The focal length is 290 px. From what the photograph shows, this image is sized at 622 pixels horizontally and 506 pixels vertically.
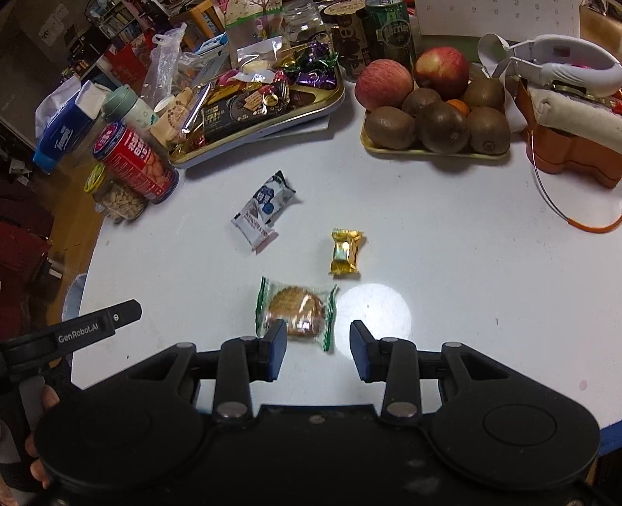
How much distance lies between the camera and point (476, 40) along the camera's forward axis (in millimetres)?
278

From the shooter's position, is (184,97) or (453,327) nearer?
(453,327)

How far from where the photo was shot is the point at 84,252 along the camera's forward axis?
1.109 m

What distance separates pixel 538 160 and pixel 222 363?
1.197 feet

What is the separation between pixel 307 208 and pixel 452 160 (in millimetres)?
186

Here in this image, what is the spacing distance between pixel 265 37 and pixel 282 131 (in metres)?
0.271

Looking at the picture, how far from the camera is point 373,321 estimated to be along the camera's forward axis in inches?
10.58

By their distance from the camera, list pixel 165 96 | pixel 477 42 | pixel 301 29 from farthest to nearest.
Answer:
pixel 165 96 > pixel 301 29 > pixel 477 42

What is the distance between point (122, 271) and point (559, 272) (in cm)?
63.0

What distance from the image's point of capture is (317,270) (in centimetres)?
30.9

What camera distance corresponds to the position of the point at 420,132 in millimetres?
282

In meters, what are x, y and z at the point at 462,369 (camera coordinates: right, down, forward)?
(0.041, 0.033, 0.071)

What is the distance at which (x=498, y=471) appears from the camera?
3.3cm

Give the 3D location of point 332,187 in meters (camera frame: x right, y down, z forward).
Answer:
(0.016, -0.082, 0.345)

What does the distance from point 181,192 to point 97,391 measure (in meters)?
0.459

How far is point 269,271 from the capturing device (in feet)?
1.076

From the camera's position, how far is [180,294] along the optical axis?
14.21 inches

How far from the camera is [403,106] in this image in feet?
1.035

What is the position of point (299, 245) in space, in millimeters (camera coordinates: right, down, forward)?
(-23, -11, 328)

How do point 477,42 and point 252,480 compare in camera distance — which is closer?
point 252,480

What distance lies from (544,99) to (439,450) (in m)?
0.321

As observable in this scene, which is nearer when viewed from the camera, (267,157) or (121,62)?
(267,157)

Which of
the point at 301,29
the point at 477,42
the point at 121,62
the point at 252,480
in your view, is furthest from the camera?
the point at 121,62
